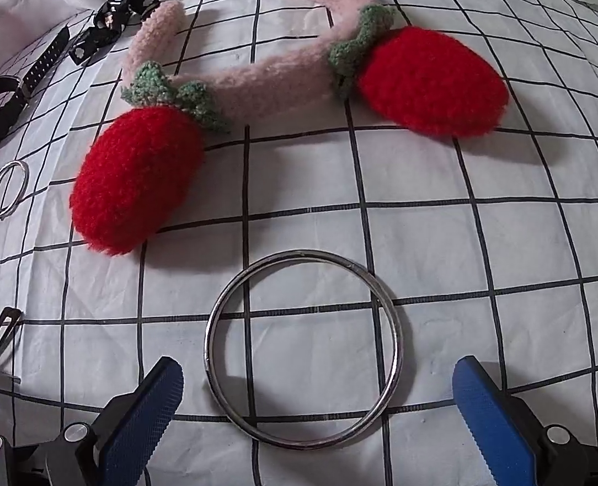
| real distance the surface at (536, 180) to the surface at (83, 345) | 21.9 centimeters |
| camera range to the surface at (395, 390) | 10.6 centimeters |
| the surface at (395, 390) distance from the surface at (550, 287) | 7.7 centimeters |
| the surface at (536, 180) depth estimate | 12.7 centimeters |
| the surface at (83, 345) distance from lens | 12.6 centimeters |
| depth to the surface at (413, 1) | 18.3 centimeters |
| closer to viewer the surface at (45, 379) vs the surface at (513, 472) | the surface at (513, 472) |
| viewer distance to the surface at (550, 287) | 11.0 centimeters |
